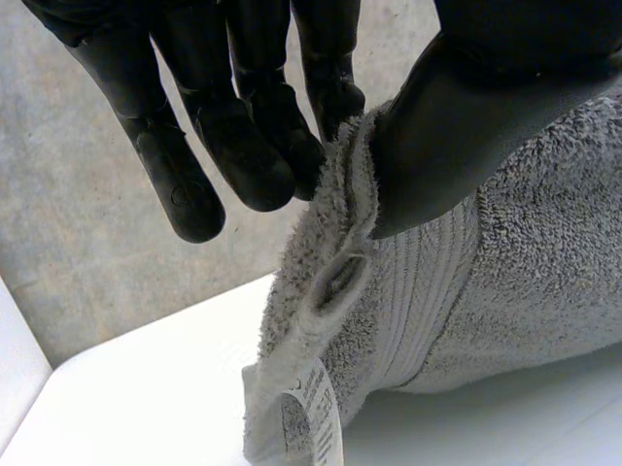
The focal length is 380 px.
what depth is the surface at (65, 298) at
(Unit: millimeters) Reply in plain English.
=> Looks like 611 millimeters.
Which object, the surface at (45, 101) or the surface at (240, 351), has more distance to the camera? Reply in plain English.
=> That's the surface at (45, 101).
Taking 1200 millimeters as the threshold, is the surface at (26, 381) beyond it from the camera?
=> no
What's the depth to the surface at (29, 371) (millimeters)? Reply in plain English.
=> Its depth is about 546 millimeters.
